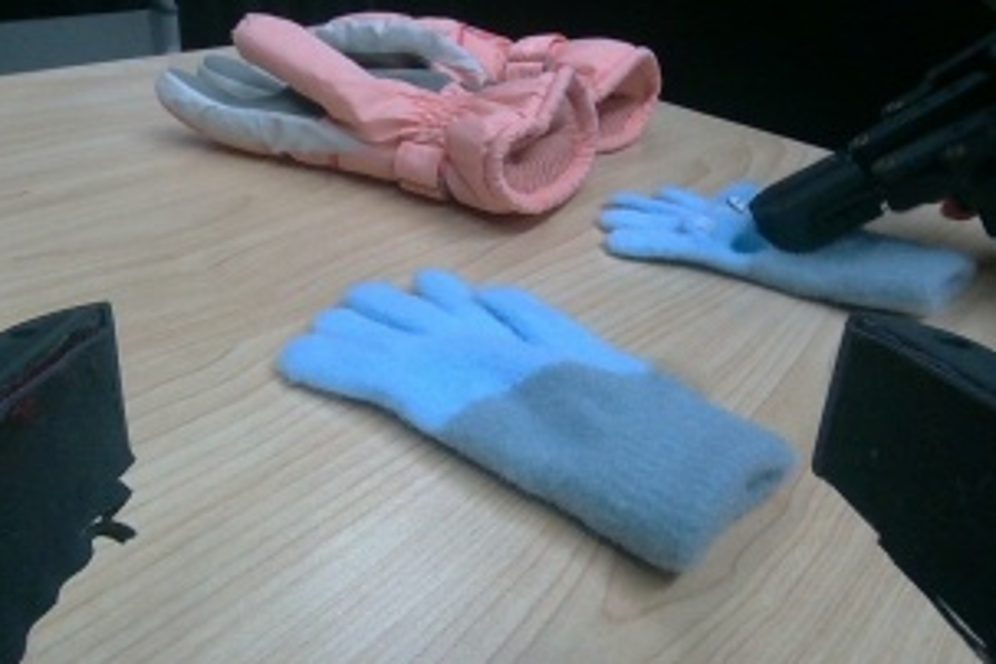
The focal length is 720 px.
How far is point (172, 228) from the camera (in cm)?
28.6
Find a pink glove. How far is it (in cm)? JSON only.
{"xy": [488, 149], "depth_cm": 27.7}
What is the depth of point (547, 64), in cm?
37.9
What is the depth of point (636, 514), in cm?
15.6
